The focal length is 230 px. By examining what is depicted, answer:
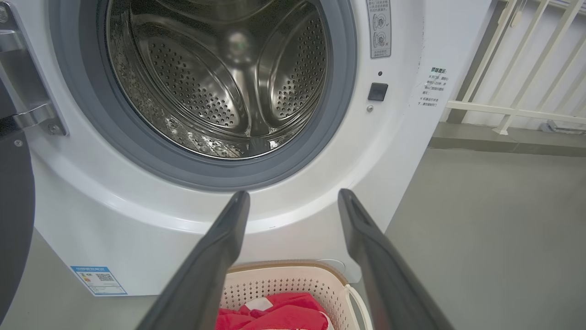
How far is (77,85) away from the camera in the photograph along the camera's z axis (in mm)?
222

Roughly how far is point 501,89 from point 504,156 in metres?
0.357

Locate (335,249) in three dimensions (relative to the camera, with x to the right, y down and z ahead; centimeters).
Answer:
(7.9, 16.7, 41.1)

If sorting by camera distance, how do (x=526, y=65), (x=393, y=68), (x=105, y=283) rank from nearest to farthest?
1. (x=393, y=68)
2. (x=105, y=283)
3. (x=526, y=65)

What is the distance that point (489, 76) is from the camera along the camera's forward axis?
3.634 ft

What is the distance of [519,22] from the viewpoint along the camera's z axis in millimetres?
914

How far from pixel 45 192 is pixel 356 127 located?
414 millimetres

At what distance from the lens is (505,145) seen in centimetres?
113.6

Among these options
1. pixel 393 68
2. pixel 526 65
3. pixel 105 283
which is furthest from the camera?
pixel 526 65

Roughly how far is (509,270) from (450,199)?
0.924ft

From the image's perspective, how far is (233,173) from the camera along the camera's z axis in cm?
32.2

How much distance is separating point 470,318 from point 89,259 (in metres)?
0.747

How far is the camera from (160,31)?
403 millimetres

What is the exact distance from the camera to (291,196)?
1.135 feet

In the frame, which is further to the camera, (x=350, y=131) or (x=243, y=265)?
(x=243, y=265)

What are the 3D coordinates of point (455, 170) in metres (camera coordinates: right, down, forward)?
(0.718, 0.050, 0.972)

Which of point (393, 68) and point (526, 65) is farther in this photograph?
point (526, 65)

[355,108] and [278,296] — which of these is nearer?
[355,108]

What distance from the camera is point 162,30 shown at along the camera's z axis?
1.324 feet

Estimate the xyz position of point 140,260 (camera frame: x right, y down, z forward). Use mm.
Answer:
(-258, 171, 366)

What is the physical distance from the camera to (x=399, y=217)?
2.310ft

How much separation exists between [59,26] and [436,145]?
4.541 ft

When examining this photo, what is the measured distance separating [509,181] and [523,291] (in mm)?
587
